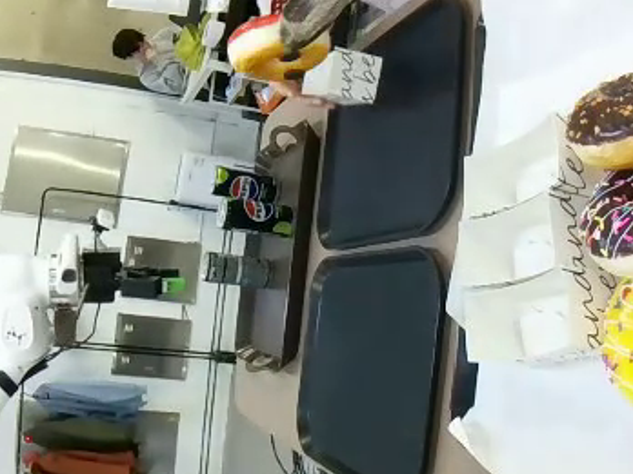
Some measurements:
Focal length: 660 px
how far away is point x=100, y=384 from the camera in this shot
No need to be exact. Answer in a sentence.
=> The estimated depth of point x=100, y=384 from the camera is 305 centimeters.
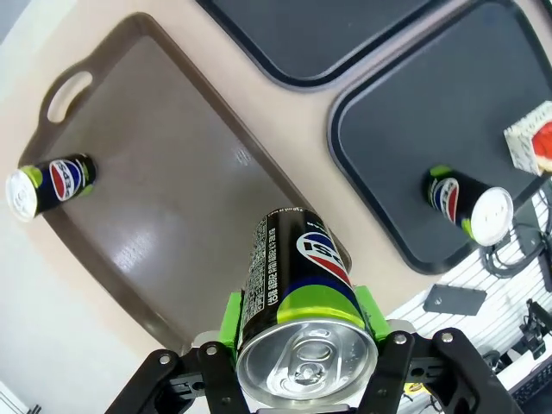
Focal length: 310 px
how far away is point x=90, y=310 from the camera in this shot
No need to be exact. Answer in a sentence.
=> The estimated depth of point x=90, y=310 from the camera is 42 centimeters.
